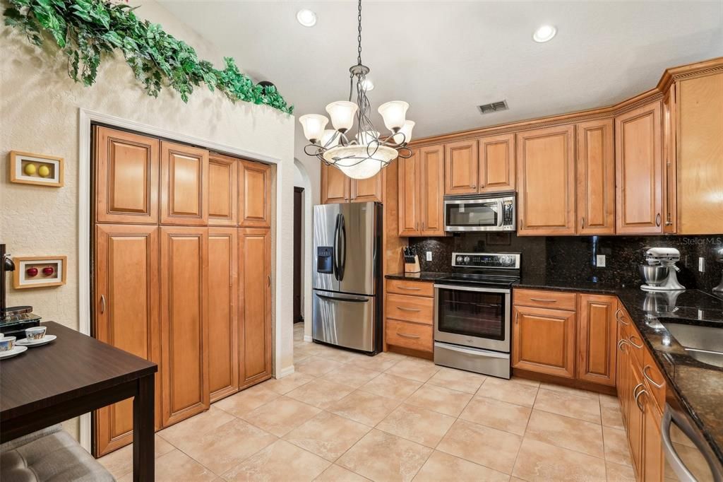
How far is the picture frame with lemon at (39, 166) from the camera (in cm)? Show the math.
Edge pixels: (8, 166), (64, 172)
Physical size ≈ 28.5 cm
Size in the image = √((64 - 8)² + (172 - 166)²) = 56 px
Focal length ≈ 350 px
Distance = focal length × physical size / size in the image = 350 × 28.5 / 56 = 178.1 cm
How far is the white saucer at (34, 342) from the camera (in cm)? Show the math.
Edge pixels: (16, 344), (56, 338)
Physical size ≈ 15.3 cm
Size in the image = √((56 - 16)² + (344 - 338)²) = 40 px
Distance = focal length × physical size / size in the image = 350 × 15.3 / 40 = 133.9 cm
